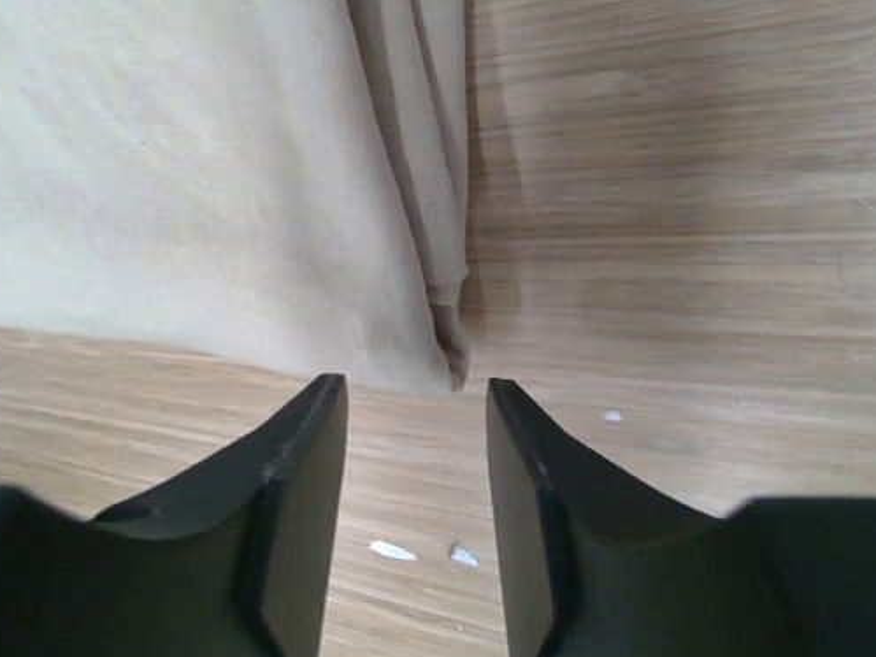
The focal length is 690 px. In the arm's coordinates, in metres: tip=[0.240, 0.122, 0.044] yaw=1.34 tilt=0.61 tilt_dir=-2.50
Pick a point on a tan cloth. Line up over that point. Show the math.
Tan cloth: at (139, 132)
Going straight down, the gripper lands at: (430, 370)
Offset right in the picture ~ -0.071 m
Offset up in the picture ~ 0.047 m
Picture right, in the arm's axes = (cos(yaw), sin(yaw)) = (cos(1.34), sin(1.34)) = (0.229, 0.973)
Picture up, in the arm's axes = (-sin(yaw), cos(yaw)) = (-0.973, 0.229)
Move = offset right * picture right + offset up * picture up = -0.071 * (0.229, 0.973) + 0.047 * (-0.973, 0.229) = (-0.062, -0.058) m
New position = tip + move = (0.240, 0.122) + (-0.062, -0.058) = (0.178, 0.064) m
Length of the move = sqrt((-0.062)**2 + (-0.058)**2) = 0.085 m
Lined up already (within 0.02 m)? 0.085 >= 0.02, so no
